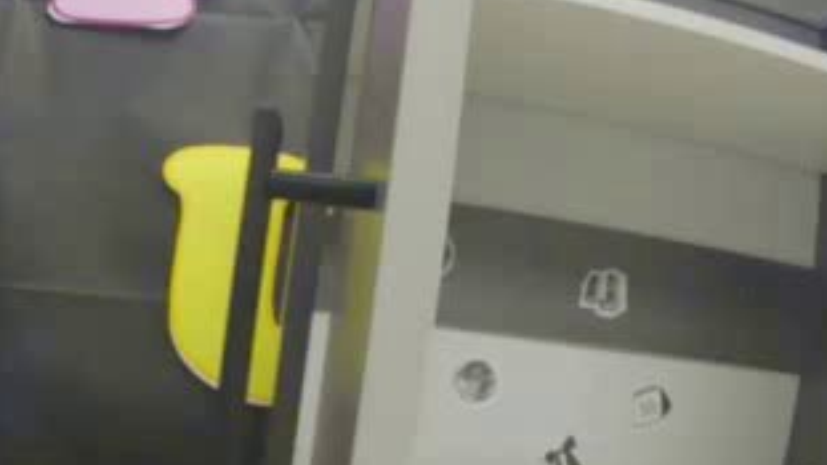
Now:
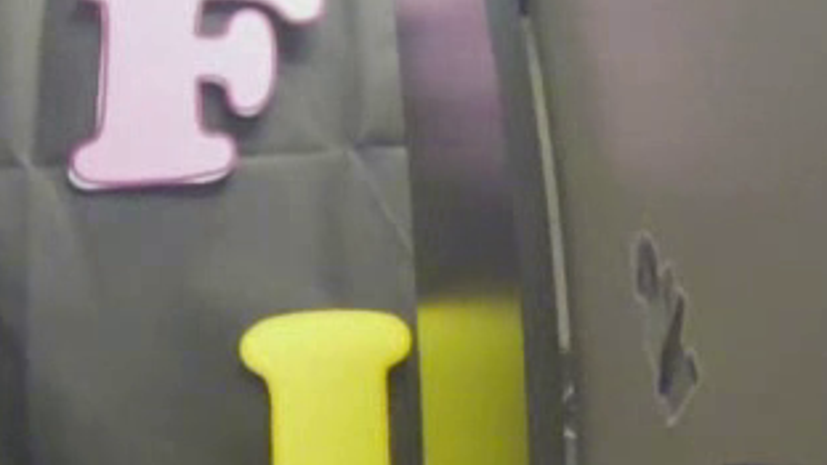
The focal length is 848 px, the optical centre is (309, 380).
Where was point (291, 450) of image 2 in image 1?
[188, 258]
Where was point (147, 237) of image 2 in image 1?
[103, 67]
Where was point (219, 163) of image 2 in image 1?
[178, 14]
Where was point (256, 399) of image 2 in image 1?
[169, 212]
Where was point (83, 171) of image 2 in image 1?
[61, 7]
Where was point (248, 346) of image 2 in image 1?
[170, 167]
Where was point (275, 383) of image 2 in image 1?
[187, 201]
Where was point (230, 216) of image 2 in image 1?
[177, 59]
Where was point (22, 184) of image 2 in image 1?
[7, 12]
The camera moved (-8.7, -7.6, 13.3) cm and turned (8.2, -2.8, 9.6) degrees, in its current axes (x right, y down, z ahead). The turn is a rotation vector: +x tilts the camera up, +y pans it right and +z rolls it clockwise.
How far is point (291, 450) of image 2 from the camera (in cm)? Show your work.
Match in image 1: (188, 258)
Lens distortion: too large to triangulate
Depth ≈ 83.1 cm
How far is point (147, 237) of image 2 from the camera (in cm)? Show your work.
Match in image 1: (103, 67)
Lens distortion: too large to triangulate
Depth ≈ 87.0 cm
